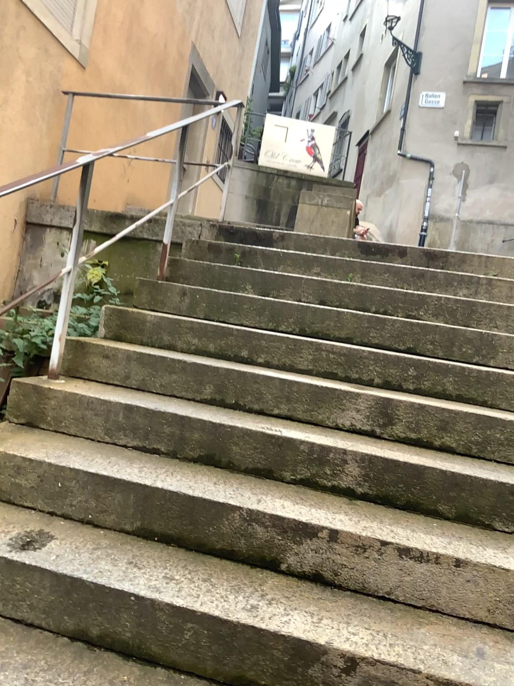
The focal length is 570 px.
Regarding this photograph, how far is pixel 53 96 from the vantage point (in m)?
4.42

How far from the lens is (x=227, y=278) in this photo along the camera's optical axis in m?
3.32

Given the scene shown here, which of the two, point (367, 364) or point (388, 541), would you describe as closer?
point (388, 541)

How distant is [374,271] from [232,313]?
101cm

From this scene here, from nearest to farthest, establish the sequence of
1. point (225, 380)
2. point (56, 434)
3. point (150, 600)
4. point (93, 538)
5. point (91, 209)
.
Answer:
1. point (150, 600)
2. point (93, 538)
3. point (56, 434)
4. point (225, 380)
5. point (91, 209)

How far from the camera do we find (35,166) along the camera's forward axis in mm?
4270

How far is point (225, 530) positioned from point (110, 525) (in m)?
0.36

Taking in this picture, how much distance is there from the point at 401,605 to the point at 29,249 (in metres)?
3.68

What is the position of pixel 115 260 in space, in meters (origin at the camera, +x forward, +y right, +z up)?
(3.72, -0.92, 0.49)

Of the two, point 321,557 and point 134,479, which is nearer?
point 321,557

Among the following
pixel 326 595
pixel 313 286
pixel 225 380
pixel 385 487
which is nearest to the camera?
pixel 326 595

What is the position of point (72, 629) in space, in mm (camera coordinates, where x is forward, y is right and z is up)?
(1448, -466, -746)

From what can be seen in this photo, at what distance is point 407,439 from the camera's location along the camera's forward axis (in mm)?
2158

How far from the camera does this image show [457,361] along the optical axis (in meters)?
2.62

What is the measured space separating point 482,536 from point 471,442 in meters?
0.46

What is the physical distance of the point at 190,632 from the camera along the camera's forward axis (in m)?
1.38

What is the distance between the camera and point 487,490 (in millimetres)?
1854

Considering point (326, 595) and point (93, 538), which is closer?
point (326, 595)

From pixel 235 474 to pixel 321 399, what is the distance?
1.67ft

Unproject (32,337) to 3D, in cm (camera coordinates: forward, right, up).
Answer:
(291, -114, -1)

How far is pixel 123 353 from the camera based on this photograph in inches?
97.1

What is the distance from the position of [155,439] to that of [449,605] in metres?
1.09

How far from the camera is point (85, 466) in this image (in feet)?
5.88
